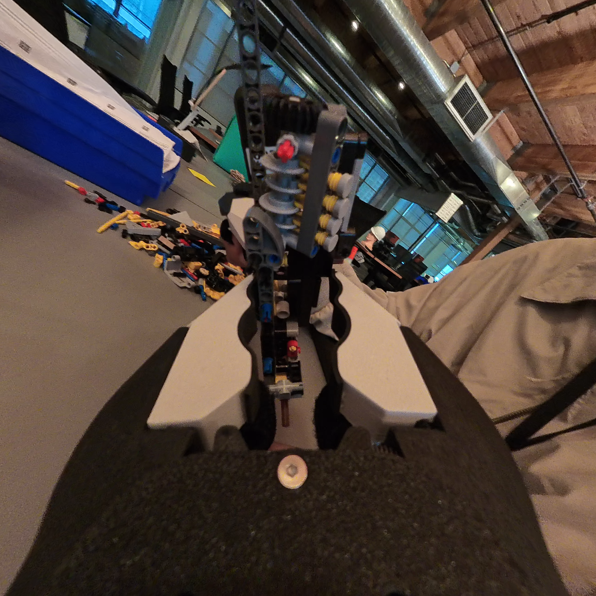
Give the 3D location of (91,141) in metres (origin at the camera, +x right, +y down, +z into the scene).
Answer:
(-0.286, -0.218, 0.347)

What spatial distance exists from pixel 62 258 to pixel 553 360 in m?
0.552

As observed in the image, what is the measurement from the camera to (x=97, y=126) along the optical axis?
33.8 cm

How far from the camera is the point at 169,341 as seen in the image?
86 millimetres

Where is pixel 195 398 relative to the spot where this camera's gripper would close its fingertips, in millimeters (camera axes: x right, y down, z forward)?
(-28, 42, -85)

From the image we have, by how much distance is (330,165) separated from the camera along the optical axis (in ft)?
0.275

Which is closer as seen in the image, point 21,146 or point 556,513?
point 556,513

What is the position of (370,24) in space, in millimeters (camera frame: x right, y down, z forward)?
(817, -3094, 2831)

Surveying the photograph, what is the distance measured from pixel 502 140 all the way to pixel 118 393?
18.081 ft

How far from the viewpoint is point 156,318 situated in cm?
25.1

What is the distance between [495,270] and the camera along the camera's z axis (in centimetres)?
41.0

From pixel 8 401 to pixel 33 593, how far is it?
6.23 inches

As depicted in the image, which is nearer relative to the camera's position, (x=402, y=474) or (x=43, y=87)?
(x=402, y=474)

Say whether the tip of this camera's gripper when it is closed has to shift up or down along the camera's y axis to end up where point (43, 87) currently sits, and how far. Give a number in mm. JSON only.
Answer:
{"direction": "up", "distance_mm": 243}

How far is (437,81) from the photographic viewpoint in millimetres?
2987

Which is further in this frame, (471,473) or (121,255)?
(121,255)

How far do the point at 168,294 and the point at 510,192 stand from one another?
5.220 m

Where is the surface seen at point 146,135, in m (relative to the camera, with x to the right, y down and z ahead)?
(-0.289, -0.310, 0.476)

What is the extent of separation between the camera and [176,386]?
2.78 inches

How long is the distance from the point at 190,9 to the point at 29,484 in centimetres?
744.4

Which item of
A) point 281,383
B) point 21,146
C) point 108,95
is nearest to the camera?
point 281,383

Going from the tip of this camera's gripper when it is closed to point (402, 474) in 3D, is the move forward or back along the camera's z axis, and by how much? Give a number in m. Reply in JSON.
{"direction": "back", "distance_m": 0.103}

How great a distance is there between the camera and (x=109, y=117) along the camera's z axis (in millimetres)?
333

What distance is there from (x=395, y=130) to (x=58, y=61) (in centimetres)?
578.6

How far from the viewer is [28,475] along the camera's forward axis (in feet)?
0.407

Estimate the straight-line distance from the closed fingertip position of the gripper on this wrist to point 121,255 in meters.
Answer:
0.250

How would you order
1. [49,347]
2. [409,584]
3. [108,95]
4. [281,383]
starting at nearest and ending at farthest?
[409,584] < [281,383] < [49,347] < [108,95]
